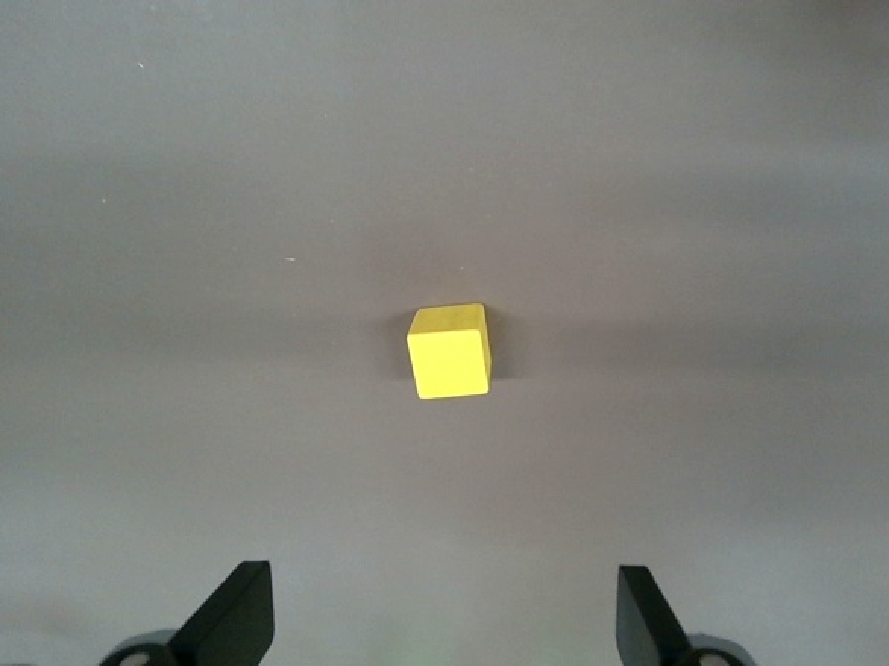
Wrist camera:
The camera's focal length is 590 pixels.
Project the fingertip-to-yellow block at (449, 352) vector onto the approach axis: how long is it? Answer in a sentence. The fingertips would draw even with the yellow block at (449, 352) after a forward move of 230 millimeters.
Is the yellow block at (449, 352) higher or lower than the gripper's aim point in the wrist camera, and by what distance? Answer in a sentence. The end-effector-frame vertical offset from the gripper line to the yellow block at (449, 352) comes out to 42 millimeters up.
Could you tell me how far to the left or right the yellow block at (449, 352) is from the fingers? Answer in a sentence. Laterally, the yellow block at (449, 352) lies away from the gripper tips by 13 millimeters to the left.
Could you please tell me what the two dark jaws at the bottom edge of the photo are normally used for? They are normally used for gripping and picking up objects.
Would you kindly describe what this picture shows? A small yellow block sits on a plain grey surface, with two black gripper fingers visible at the bottom edge.
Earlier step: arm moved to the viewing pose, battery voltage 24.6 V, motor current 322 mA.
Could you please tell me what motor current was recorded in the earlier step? 322 mA
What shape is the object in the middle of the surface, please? A cube
